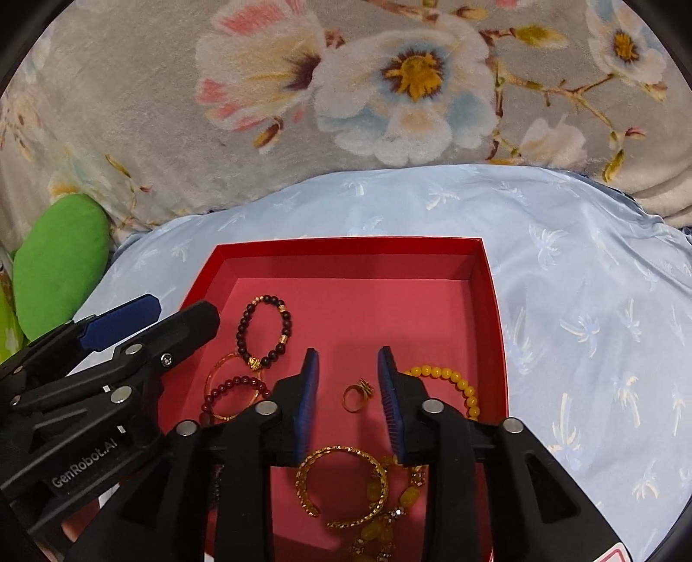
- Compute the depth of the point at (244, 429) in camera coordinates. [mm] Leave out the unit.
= 65
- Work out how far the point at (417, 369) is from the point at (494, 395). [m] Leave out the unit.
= 0.059
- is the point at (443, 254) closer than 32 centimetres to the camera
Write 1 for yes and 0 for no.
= 1
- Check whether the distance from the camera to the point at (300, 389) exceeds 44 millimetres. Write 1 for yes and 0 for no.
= 1
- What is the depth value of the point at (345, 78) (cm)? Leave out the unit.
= 22.8
